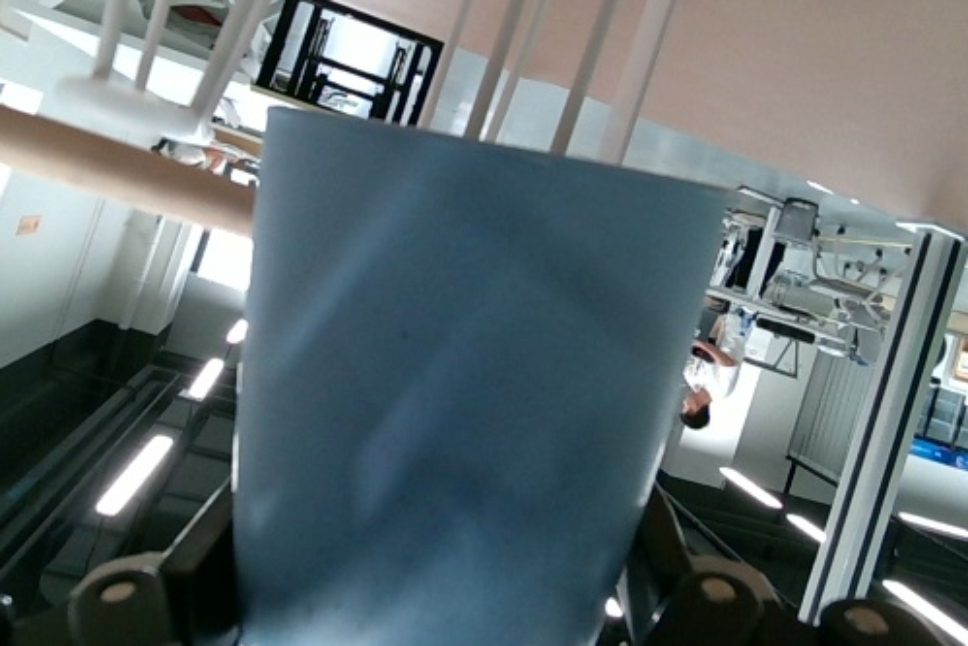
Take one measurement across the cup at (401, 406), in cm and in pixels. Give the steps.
Real size ≈ 6.5 cm
Edge pixels: (240, 386), (665, 441)
Size in the image = √((665 - 240)² + (441 - 386)²) = 429 px
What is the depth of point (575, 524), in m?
0.111
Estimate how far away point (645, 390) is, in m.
0.109
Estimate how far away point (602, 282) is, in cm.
10.0
